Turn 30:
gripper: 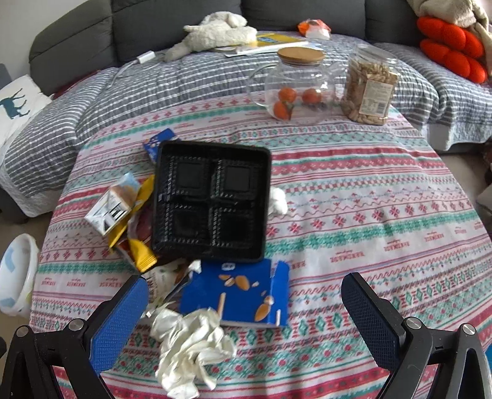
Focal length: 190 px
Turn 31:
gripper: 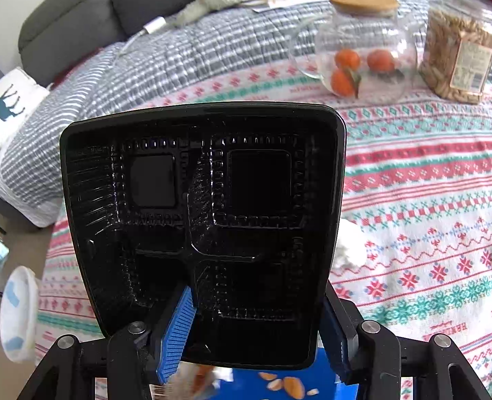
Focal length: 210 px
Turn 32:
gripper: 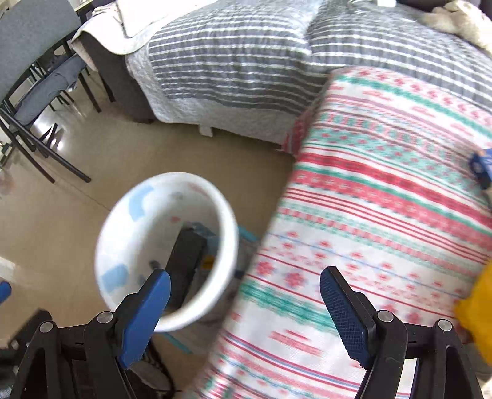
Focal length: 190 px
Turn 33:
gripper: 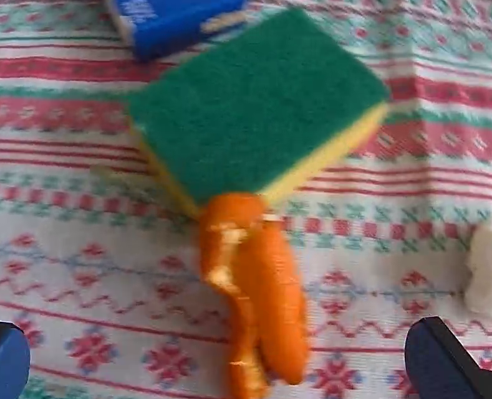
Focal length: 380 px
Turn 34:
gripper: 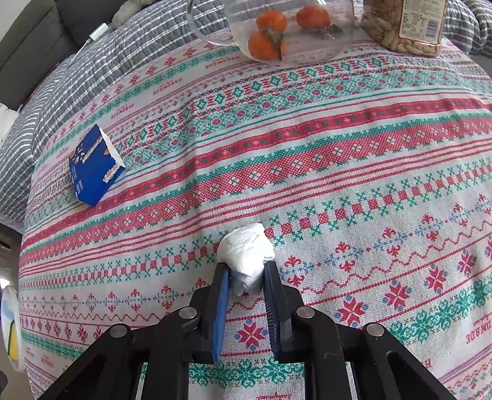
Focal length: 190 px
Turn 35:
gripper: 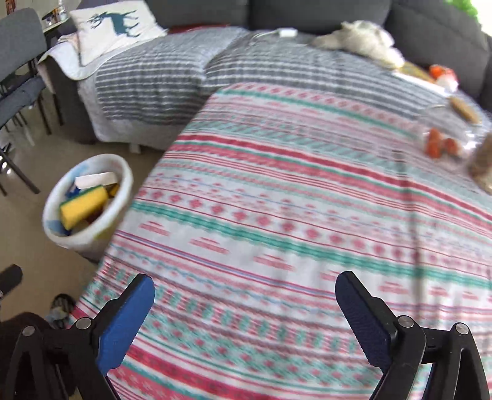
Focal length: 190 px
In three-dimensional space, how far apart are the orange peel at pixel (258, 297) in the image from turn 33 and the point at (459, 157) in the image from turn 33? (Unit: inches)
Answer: 4.3 in.
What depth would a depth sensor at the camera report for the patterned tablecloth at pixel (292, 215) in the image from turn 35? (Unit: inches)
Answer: 10.2 in.
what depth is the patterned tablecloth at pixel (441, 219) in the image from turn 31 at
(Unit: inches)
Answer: 6.7 in.
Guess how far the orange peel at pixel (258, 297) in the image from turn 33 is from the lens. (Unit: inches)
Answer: 5.5 in.
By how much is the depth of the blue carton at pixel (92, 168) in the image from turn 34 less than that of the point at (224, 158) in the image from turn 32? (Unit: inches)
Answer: 18.8 in.
